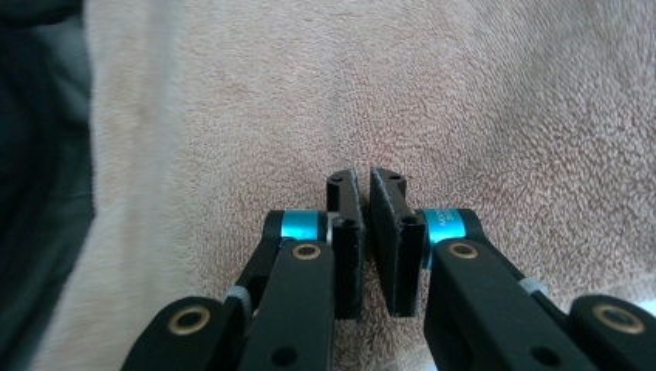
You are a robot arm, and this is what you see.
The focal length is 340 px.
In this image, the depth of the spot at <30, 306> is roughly 18.2 cm.
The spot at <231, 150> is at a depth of 15.3 cm.
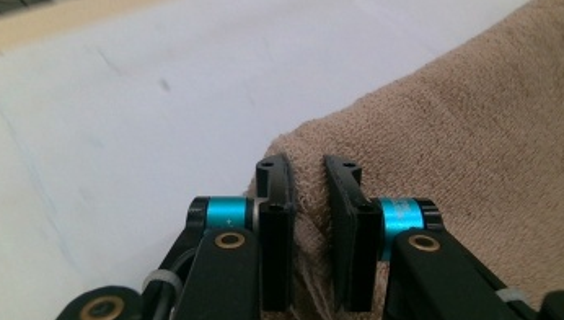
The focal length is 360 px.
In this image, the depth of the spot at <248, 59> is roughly 25.5 cm.
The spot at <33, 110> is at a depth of 21.2 cm.
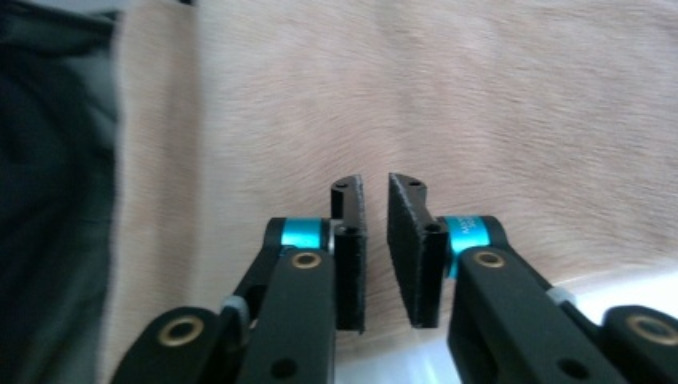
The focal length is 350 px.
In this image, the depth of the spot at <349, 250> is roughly 7.8 cm.
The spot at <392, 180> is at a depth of 10.6 cm.
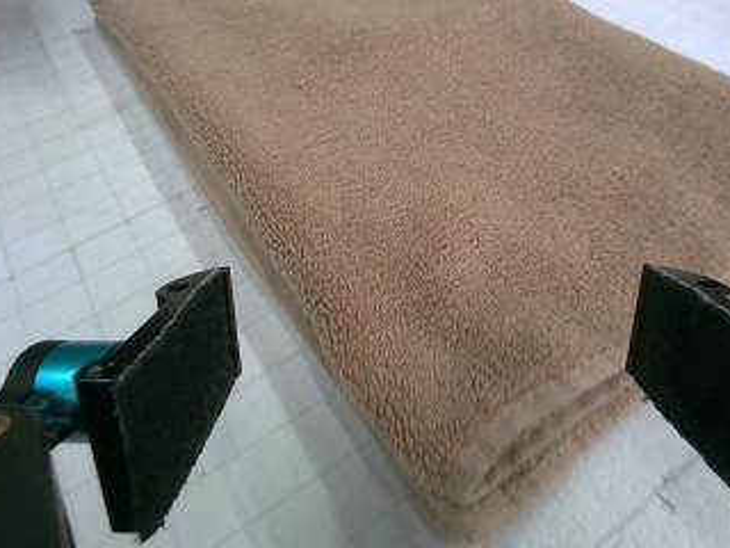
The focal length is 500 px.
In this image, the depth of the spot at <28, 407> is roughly 6.4 cm.
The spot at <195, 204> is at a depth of 21.5 cm.
